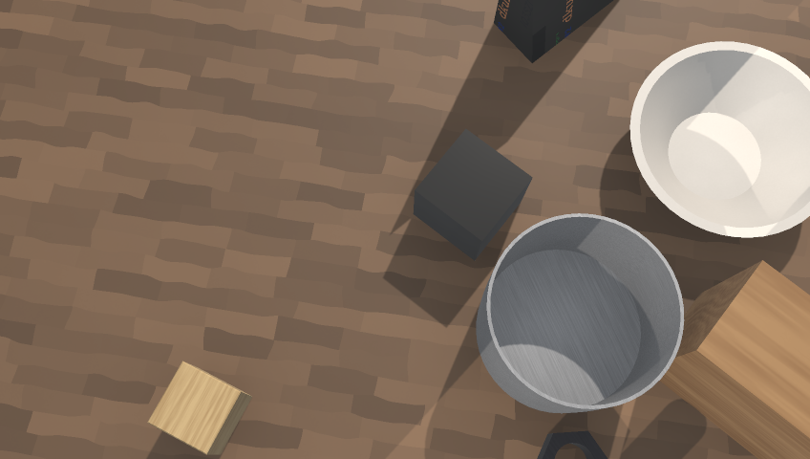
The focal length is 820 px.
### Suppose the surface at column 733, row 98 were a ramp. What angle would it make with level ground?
48 degrees

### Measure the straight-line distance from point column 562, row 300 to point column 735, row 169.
0.11 m

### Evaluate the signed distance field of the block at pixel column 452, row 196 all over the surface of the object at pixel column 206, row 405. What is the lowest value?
0.11 m

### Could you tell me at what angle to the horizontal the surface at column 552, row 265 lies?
0 degrees

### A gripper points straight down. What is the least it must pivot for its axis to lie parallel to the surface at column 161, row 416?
90 degrees

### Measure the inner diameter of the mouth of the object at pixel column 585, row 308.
0.07 m

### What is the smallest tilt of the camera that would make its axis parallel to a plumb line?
15 degrees

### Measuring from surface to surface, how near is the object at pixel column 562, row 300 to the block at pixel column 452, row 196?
0.01 m

